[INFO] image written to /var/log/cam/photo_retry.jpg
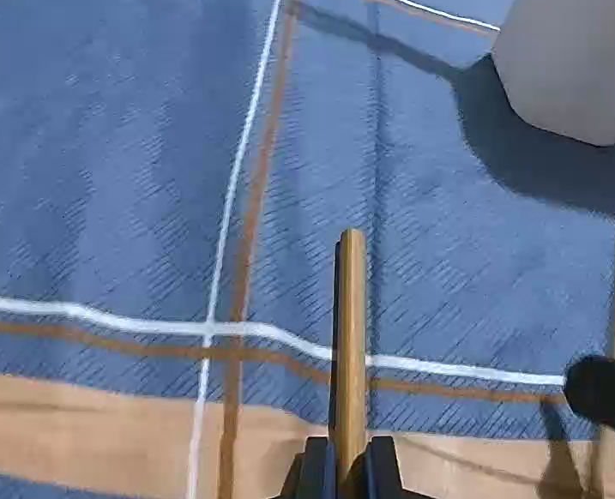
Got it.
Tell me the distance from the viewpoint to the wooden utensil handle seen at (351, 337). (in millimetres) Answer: About 140 mm.
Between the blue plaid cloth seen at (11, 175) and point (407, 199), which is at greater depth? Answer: Point (407, 199).
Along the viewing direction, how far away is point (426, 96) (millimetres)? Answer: About 213 mm.
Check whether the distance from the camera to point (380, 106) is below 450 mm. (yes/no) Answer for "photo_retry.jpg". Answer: Yes.
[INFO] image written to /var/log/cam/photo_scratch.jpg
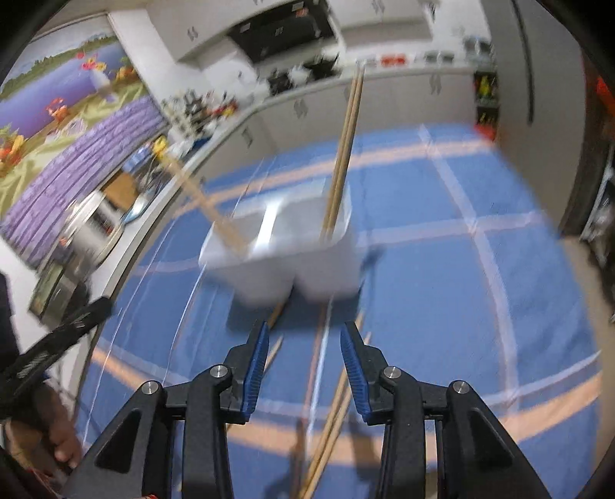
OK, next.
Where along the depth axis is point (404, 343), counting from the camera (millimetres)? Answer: About 192 mm.
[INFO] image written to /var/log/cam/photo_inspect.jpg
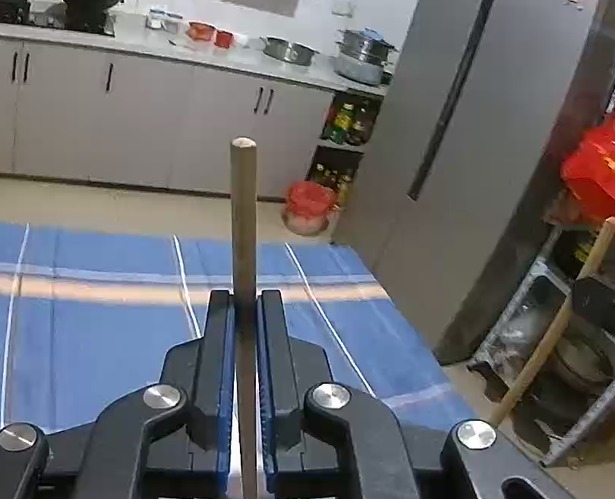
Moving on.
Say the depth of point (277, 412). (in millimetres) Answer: About 83 mm.
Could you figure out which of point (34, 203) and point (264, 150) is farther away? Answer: Point (264, 150).
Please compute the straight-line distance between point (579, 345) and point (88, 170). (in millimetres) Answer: About 2385 mm.
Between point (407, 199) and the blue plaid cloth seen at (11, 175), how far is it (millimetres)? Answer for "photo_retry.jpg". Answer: About 132 mm.
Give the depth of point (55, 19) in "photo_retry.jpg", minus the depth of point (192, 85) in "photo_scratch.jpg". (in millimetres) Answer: -1493 mm.
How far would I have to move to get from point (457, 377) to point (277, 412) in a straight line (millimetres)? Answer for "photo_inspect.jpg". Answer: About 1979 mm.
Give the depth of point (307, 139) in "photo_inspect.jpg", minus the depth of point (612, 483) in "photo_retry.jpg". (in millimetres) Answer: 2365 mm.
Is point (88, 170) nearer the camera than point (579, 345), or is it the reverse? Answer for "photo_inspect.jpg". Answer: Point (579, 345).
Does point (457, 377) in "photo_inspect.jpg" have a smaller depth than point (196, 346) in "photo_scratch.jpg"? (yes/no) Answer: No.
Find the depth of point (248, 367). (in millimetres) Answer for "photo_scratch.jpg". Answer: About 84 mm.
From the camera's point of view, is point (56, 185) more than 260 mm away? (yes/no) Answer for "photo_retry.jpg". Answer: No.
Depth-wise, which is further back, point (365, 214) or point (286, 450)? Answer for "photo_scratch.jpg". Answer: Point (365, 214).
